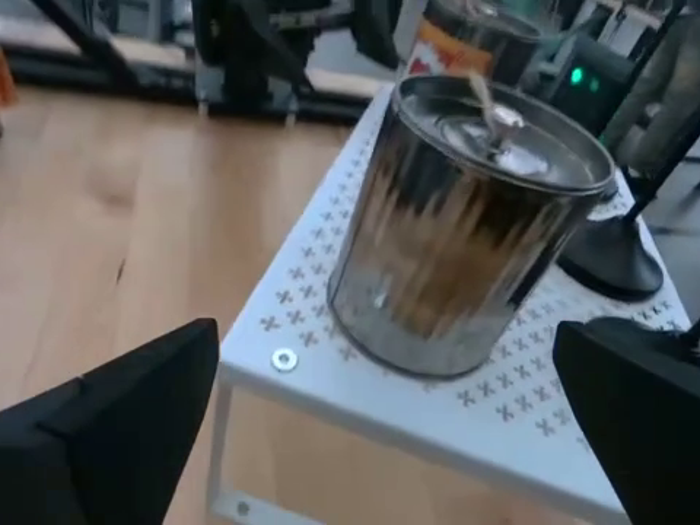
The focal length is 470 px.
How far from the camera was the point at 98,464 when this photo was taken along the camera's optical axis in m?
0.06

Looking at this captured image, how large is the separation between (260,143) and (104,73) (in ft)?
0.63

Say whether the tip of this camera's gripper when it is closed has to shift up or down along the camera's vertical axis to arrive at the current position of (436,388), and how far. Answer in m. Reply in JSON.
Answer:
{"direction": "down", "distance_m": 0.030}

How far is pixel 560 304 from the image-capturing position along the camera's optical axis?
0.24 metres

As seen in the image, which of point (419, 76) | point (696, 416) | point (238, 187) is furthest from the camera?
point (238, 187)

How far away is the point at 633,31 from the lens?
339.6 cm

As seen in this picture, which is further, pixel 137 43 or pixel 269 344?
pixel 137 43

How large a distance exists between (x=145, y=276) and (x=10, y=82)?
8.75 inches

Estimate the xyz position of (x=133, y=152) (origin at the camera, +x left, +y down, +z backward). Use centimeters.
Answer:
(21.8, -11.1, -47.4)

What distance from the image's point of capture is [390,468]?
29.6cm

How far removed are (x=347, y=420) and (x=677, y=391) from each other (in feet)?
0.37

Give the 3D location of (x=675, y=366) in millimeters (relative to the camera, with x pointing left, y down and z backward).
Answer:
(-56, 18, -80)

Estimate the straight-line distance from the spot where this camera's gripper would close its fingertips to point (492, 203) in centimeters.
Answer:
5.4

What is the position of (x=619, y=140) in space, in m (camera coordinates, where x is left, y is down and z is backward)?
(-1.731, -0.784, -3.026)

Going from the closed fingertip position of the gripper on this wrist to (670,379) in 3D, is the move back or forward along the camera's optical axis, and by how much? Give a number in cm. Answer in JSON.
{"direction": "back", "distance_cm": 3.5}

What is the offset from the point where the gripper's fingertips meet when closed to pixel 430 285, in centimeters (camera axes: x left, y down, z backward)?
(-1.7, -1.1, -4.9)

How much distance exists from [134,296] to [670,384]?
1.115 feet

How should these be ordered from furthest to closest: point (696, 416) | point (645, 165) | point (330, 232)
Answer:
1. point (645, 165)
2. point (330, 232)
3. point (696, 416)

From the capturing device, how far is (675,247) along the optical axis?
253.9 centimetres

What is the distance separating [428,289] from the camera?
159 mm

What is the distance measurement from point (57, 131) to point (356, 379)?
452 millimetres

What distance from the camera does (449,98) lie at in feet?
0.54

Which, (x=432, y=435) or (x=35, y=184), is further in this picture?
(x=35, y=184)

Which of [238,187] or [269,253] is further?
[238,187]

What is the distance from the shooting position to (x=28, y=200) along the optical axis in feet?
1.27

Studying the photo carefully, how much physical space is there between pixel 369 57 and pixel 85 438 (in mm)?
432

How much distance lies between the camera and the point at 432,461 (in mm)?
168
